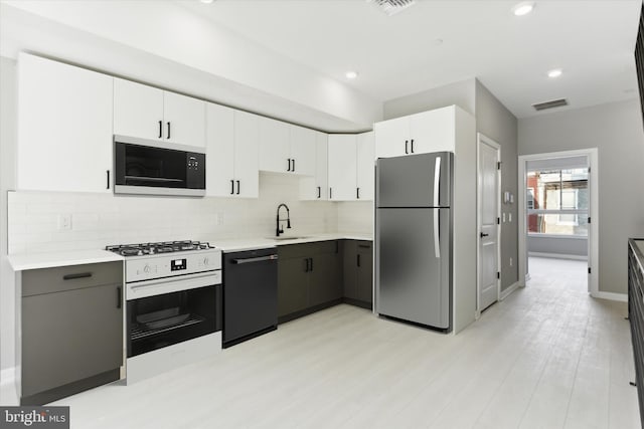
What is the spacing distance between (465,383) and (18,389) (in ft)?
9.79

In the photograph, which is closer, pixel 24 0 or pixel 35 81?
pixel 24 0

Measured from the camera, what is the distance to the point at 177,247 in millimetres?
2875

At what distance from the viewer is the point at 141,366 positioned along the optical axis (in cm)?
249

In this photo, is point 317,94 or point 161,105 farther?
point 317,94

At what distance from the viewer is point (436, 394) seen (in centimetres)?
231

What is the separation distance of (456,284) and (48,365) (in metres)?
3.40

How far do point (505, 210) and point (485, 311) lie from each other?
1695 mm

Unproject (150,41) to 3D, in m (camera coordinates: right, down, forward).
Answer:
(-1.20, -1.21, 2.38)

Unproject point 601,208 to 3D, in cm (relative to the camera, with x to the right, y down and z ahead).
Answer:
(405, -9, 491)

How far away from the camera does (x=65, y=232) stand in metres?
2.71

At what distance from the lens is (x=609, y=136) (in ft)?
16.0

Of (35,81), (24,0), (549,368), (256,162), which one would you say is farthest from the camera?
(256,162)

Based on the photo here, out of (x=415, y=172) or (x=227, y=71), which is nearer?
(x=227, y=71)

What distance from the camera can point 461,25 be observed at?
2.84 meters

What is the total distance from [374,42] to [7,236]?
3.34 meters

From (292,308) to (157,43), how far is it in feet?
9.02

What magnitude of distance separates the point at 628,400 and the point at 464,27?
2.99 m

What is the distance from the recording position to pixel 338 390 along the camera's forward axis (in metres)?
2.36

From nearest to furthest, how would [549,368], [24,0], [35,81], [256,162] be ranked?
[24,0] → [35,81] → [549,368] → [256,162]

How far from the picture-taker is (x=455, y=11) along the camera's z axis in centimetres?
264

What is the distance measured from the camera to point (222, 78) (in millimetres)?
2840

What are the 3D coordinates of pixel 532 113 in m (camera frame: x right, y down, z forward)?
(3.32, -1.60, 5.34)
